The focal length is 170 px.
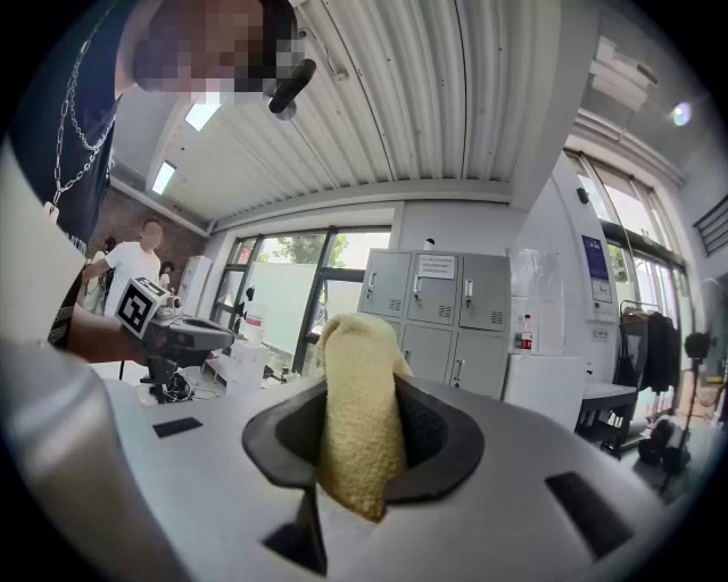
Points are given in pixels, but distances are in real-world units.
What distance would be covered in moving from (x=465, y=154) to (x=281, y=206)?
2613 millimetres

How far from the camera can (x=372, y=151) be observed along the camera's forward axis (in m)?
1.489

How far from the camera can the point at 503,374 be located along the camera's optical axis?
70.2cm

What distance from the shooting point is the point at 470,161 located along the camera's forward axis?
4.291ft

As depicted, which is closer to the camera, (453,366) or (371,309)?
(453,366)

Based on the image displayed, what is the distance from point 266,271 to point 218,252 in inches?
66.29

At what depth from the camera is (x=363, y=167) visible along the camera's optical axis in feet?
5.638

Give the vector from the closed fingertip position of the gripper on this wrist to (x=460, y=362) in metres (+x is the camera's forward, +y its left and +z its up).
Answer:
(0.702, -0.511, -0.341)

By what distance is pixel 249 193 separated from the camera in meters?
2.392

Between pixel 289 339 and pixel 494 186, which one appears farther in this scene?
pixel 289 339

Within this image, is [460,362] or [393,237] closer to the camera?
[460,362]

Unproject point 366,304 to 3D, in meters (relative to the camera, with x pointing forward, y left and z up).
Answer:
(1.101, -0.009, -0.101)

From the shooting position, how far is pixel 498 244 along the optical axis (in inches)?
51.33

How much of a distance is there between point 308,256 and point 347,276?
0.877 meters

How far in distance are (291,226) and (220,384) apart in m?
2.801

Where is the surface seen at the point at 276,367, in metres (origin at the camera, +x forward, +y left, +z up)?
(2.226, 1.297, -1.165)

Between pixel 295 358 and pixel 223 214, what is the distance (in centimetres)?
372.0

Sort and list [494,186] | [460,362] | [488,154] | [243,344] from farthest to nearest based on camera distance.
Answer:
1. [243,344]
2. [494,186]
3. [488,154]
4. [460,362]

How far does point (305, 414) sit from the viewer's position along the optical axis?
0.064 m

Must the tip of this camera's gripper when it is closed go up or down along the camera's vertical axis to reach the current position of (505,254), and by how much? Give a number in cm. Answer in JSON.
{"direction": "up", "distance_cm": 27.4}

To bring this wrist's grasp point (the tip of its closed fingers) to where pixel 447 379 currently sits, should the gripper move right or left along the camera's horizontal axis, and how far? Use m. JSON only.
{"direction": "right", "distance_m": 0.445}

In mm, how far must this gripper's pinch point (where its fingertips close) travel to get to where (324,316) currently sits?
2171

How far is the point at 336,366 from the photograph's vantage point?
80 mm

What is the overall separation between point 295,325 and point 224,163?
8.482 ft

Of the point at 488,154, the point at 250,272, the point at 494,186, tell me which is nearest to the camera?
the point at 488,154

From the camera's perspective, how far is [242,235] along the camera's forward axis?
3.443 meters

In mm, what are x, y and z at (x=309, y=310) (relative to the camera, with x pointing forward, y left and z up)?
(2137, 714, -290)
